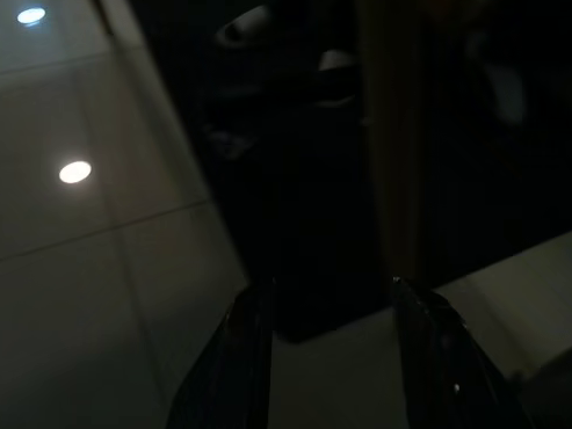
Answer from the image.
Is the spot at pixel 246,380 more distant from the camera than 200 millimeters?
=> No.
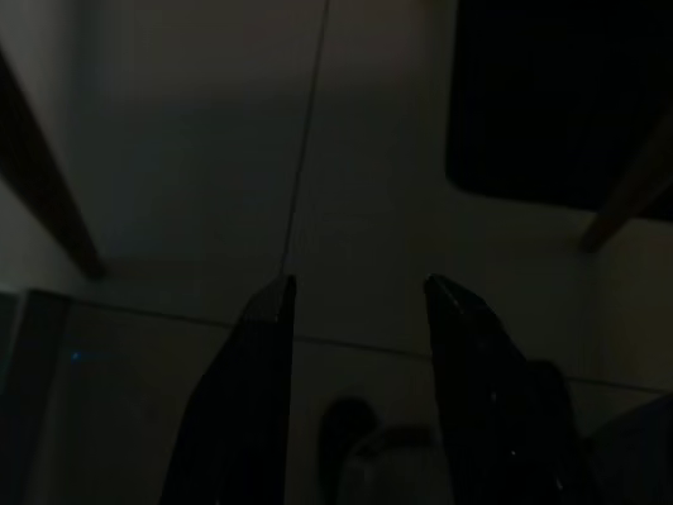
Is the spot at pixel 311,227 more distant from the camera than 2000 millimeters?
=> No.
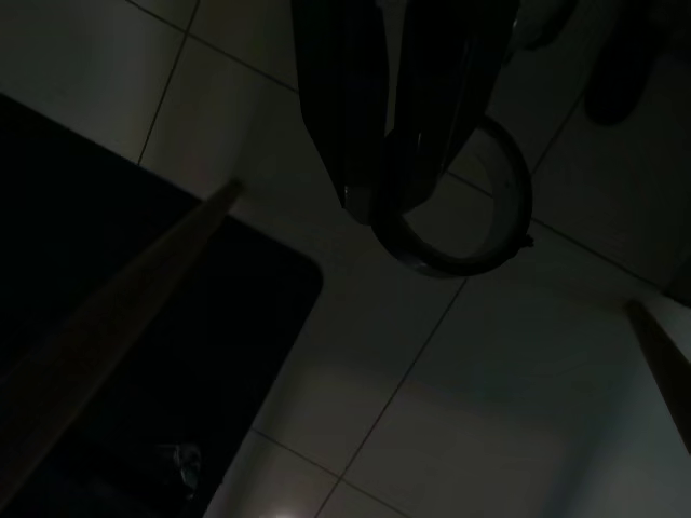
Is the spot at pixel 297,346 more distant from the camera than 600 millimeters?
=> Yes.
